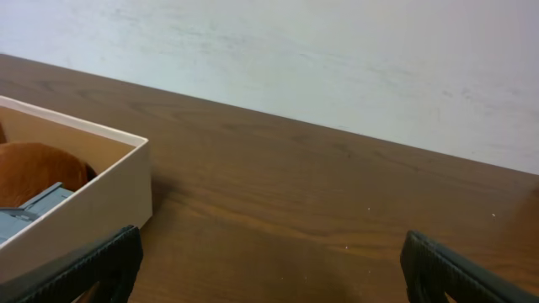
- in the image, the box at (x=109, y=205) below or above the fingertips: Above
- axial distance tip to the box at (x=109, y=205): 12 cm
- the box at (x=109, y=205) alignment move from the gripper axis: Left 13 cm / down 7 cm
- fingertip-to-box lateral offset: Left 13 cm
